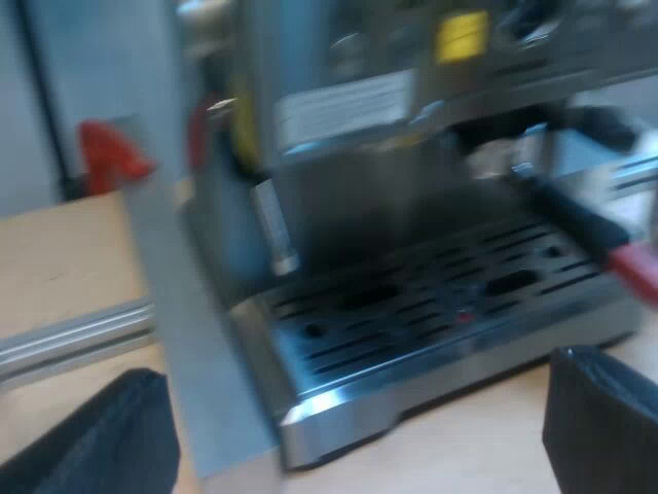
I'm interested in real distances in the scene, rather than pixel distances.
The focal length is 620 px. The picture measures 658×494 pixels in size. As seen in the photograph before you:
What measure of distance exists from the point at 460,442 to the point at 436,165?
0.707 feet

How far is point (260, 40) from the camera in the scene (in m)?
0.275

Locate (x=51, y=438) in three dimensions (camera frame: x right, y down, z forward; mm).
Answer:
(-41, 26, 91)

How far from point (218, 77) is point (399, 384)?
9.01 inches

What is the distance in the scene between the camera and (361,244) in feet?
1.718

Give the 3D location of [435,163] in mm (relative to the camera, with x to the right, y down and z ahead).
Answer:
(79, -81, 505)

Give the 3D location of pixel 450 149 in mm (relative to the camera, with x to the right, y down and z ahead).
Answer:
(91, -90, 499)

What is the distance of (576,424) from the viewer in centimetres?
10.5

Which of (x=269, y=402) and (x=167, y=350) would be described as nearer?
(x=269, y=402)

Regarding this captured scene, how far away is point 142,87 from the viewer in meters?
0.951

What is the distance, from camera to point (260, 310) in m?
0.479

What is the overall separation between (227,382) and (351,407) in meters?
0.087

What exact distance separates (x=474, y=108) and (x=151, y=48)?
71.0 cm

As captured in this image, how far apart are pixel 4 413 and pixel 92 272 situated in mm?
176

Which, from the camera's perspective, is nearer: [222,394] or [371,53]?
[371,53]

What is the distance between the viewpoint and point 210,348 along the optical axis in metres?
0.456

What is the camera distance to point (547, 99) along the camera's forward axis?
0.373 meters

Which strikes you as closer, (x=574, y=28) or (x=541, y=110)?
(x=574, y=28)

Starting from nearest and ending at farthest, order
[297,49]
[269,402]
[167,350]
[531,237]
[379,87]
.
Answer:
[297,49] → [379,87] → [269,402] → [167,350] → [531,237]

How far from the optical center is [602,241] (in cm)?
37.9

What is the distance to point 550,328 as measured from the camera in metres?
0.471

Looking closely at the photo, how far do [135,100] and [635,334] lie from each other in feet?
2.512

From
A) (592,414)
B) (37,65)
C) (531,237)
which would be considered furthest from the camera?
(37,65)
